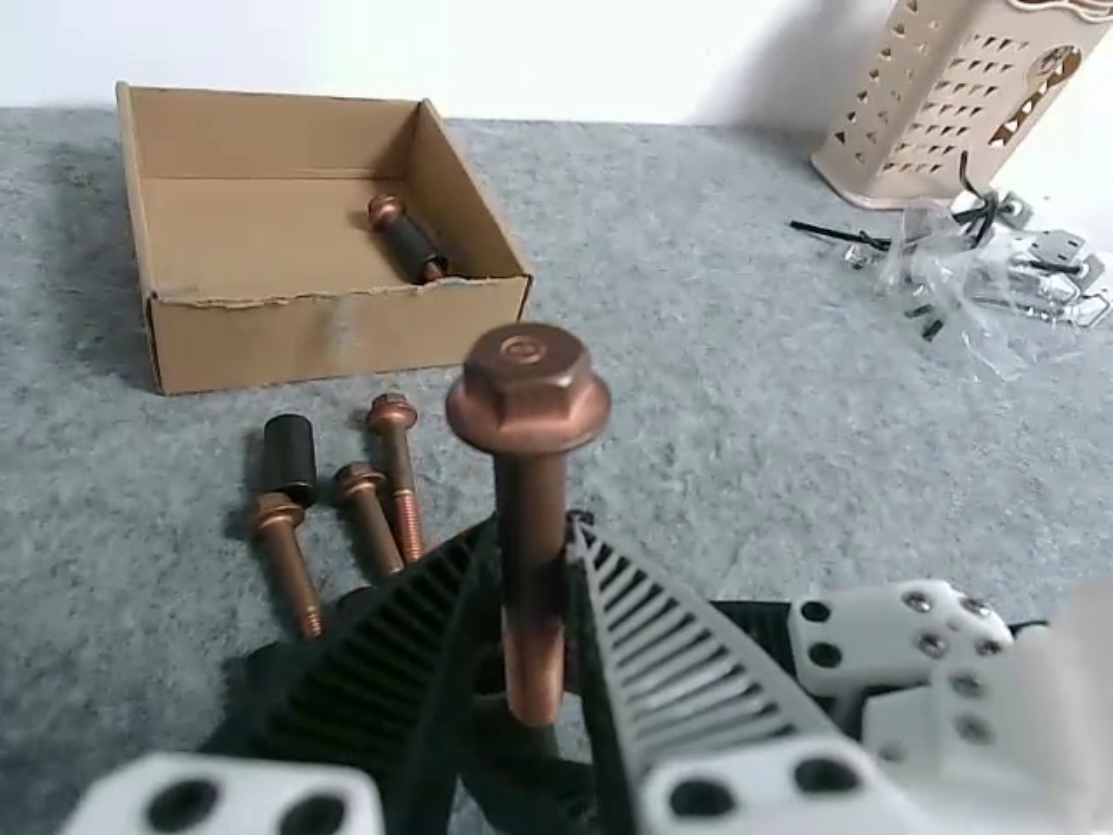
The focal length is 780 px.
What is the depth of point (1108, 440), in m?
0.466
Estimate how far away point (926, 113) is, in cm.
56.0
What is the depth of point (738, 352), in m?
0.429
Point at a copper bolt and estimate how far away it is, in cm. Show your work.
Position in the image: (275, 514)
Edges: (273, 492), (294, 612)
Size in the image = sqrt((294 - 273)^2 + (612 - 492)^2) = 122 px
True size: about 4.3 cm
Depth = focal length * true size / size in the image = 780 * 4.3 / 122 = 27.5 cm
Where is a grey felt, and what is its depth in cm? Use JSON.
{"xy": [793, 447], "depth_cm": 38.6}
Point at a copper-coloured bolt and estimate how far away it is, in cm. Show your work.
Position in the image: (357, 482)
Edges: (355, 461), (376, 565)
Size in the image = sqrt((376 - 355)^2 + (565 - 461)^2) = 106 px
True size: about 4.0 cm
Depth = focal length * true size / size in the image = 780 * 4.0 / 106 = 29.4 cm
